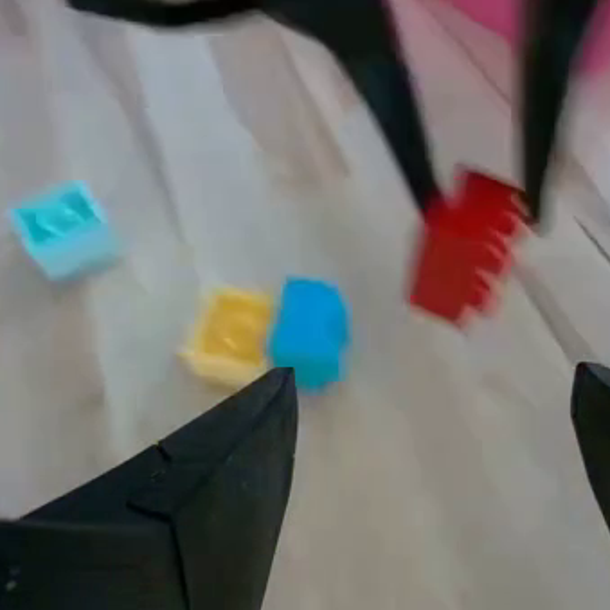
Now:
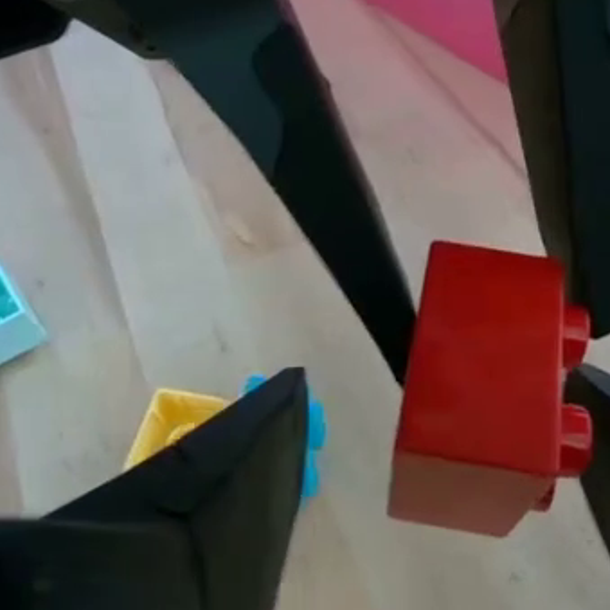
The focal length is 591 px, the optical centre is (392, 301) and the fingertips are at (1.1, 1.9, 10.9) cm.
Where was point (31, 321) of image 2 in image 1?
[111, 231]
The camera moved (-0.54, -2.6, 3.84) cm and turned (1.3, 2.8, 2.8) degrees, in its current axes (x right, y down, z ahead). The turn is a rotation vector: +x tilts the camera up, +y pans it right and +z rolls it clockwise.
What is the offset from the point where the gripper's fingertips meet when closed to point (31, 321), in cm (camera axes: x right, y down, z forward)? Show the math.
Same point in image 1: (111, 231)
Lens distortion: small
With the camera's turn undone = (111, 231) rotated by (-1.3, -2.8, -2.8) degrees = (73, 258)
Disparity in y = 258 - 321 = -63 px
Pixels from centre = 258 - 301 = -43 px
Depth = (focal length · move down - pixels from centre · move ahead) / disparity = (591 · (-2.6) - (-43) · 3.84) / (-63) = (-1536.6 - (-165.12)) / (-63) = -1371.48 / (-63) = 21.8 cm
Right of the camera = (x - centre x) · depth / focal length = (31 - 392) · 21.8 / 591 = -13.3 cm
Down from the camera = (y - centre y) · depth / focal length = (321 - 301) · 21.8 / 591 = 0.7 cm
From the fingertips = (right, down, depth) - fingertips = (-13.3, 0.7, 21.8) - (1.1, 1.9, 10.9) = (-14.4, -1.2, 10.9) cm
Between the fingers? no
